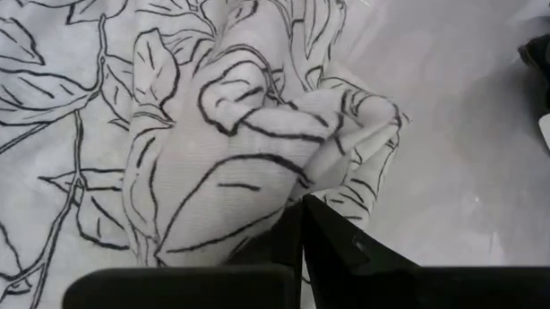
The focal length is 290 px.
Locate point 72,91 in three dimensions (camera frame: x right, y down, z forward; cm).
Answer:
(-9.6, -3.0, 13.6)

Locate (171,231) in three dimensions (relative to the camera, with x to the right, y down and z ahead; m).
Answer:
(-0.035, 0.026, 0.099)

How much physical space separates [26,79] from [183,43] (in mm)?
73

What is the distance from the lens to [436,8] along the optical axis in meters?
0.236

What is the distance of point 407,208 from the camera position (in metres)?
0.156

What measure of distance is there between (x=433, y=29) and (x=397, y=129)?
11.4 cm

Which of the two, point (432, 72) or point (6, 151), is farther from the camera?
point (432, 72)

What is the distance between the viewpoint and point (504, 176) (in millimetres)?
181

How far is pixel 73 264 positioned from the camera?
113mm

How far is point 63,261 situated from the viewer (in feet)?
0.369

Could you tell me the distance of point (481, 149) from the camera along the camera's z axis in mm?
186

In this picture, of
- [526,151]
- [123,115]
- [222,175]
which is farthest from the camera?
[526,151]

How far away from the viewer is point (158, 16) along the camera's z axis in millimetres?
154

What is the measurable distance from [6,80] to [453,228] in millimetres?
234

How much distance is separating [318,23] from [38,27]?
14.4 cm

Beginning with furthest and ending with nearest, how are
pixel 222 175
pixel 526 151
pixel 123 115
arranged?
pixel 526 151, pixel 123 115, pixel 222 175

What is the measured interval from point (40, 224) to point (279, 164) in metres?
0.101

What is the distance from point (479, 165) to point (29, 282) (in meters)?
0.236

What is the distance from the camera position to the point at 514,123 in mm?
202

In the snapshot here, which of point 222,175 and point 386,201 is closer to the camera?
point 222,175

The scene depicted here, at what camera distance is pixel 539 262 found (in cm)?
16.3

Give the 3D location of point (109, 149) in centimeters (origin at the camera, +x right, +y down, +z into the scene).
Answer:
(-7.6, -0.2, 13.2)

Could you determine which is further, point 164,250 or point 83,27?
point 83,27
